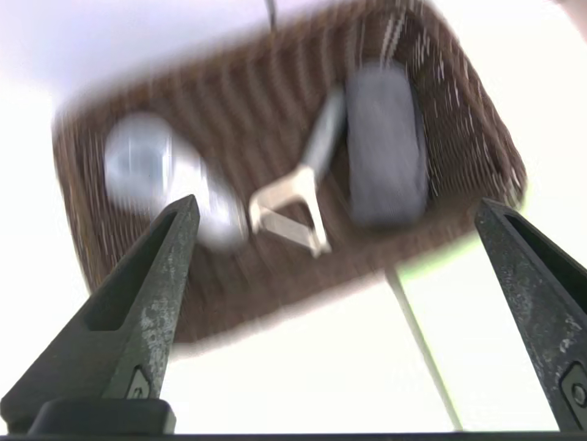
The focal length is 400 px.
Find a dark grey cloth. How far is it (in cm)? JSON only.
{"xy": [386, 143], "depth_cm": 33.5}
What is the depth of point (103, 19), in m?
0.44
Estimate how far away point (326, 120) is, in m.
0.37
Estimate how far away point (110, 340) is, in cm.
7.0
